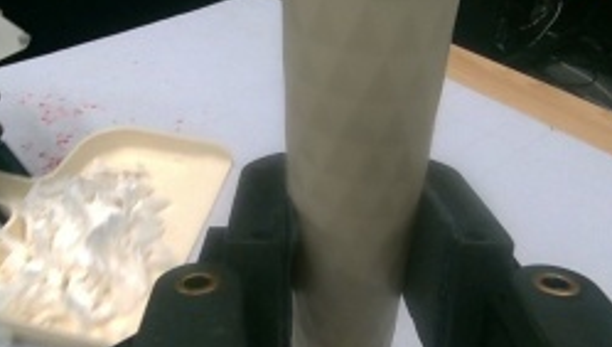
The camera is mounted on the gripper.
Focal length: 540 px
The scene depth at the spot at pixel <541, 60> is 185 centimeters.
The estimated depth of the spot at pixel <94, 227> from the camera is 32 centimeters.
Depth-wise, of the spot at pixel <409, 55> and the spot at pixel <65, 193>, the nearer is the spot at pixel <409, 55>.
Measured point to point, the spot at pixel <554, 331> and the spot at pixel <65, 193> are 33 centimeters apart.
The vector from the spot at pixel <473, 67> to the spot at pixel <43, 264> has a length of 44 centimeters.
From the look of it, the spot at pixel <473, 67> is 55 centimeters from the camera.
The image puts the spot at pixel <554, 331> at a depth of 6 centimeters.
